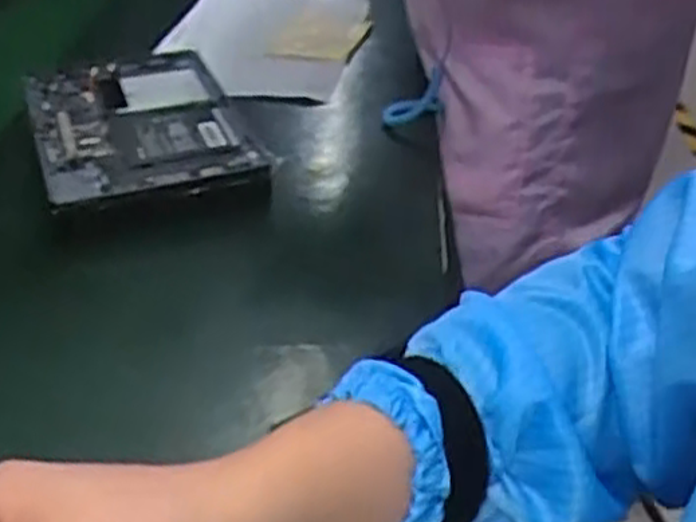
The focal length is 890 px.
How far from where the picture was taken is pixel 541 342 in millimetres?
372

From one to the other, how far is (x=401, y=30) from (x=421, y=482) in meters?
0.835

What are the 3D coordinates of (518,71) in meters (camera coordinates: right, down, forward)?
(0.153, -0.170, 0.794)

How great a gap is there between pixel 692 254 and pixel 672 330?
0.099ft

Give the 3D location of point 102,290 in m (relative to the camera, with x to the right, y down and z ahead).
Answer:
(-0.161, 0.019, 0.584)

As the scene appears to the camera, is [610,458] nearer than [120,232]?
Yes

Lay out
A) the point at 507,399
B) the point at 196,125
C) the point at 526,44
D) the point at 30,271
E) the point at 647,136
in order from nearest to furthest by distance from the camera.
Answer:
the point at 507,399 < the point at 30,271 < the point at 196,125 < the point at 526,44 < the point at 647,136

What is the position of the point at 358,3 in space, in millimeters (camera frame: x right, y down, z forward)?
(14, -331, 1140)

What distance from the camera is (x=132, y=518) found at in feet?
0.939

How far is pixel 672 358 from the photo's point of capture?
33.4 centimetres

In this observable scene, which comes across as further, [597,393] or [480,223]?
[480,223]

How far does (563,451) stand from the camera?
34.7 centimetres

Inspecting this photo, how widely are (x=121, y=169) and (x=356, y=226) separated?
0.669 feet

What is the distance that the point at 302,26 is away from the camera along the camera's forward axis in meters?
0.954

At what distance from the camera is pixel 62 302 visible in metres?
0.564

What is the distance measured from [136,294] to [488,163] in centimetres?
37.8

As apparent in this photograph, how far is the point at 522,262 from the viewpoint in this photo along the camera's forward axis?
35.10 inches

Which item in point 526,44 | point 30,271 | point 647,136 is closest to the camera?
point 30,271

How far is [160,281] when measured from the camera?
0.639m

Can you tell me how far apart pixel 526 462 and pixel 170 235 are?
0.388 m

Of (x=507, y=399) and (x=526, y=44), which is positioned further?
(x=526, y=44)

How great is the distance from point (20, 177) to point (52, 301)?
0.133 m

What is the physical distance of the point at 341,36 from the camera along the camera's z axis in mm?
929
